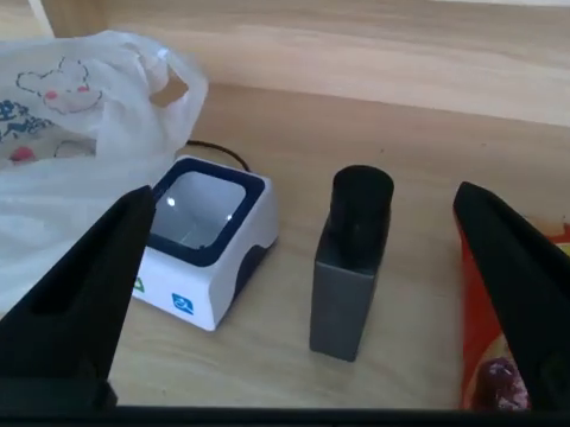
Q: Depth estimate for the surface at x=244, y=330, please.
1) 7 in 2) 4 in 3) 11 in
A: 3
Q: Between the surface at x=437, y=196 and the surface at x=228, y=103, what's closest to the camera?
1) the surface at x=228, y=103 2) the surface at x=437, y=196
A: 2
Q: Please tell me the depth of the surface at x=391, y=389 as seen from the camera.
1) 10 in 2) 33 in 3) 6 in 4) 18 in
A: 1
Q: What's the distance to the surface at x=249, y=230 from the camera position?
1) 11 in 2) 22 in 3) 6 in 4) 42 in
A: 1
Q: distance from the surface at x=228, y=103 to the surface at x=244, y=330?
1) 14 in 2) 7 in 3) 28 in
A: 1
